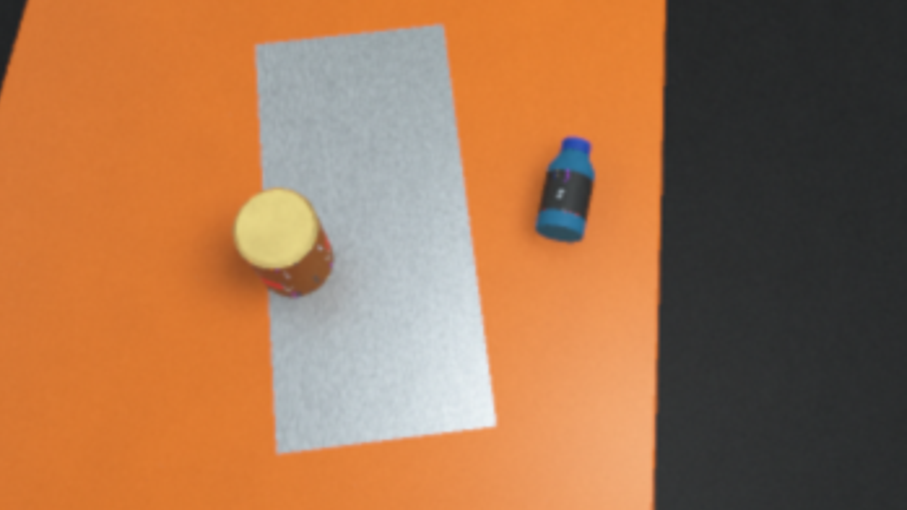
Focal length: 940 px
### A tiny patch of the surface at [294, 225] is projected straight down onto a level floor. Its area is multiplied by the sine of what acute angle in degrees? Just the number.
90

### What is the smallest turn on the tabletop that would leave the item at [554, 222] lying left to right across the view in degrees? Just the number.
77

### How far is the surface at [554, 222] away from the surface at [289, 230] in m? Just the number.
0.246

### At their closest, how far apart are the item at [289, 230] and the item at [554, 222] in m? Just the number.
0.196

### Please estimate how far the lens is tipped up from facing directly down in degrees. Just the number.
17

